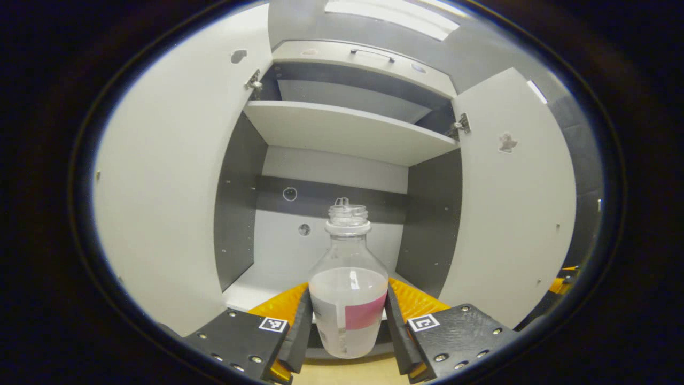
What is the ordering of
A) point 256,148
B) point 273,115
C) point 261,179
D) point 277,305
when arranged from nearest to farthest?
1. point 277,305
2. point 273,115
3. point 256,148
4. point 261,179

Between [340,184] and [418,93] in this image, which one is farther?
[340,184]

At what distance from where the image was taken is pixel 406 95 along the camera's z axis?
0.395 m

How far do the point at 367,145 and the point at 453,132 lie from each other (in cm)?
24.7

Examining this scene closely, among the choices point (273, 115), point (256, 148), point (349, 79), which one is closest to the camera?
point (273, 115)

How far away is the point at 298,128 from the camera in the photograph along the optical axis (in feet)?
1.248

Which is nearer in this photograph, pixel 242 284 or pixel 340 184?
pixel 242 284

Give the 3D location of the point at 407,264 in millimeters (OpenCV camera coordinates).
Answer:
(219, 260, 500)

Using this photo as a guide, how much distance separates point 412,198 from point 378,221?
15.0cm

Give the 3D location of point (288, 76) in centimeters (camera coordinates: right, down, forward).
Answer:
(-14.9, -37.8, 35.1)

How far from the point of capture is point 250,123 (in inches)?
13.37

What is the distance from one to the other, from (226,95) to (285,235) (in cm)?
46.6

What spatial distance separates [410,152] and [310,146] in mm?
305

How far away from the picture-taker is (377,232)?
565 mm

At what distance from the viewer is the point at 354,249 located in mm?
109

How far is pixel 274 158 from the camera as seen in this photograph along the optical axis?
522mm

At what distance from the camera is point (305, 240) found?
525 millimetres

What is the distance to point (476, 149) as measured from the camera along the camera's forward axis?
27.8cm

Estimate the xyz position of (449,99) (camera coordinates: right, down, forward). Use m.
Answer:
(0.310, -0.315, 0.346)

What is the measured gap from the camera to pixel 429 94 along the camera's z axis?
358 millimetres

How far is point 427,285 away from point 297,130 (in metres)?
0.585

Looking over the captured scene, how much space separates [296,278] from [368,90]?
0.677 metres

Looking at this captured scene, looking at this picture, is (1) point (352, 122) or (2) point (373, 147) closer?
(1) point (352, 122)
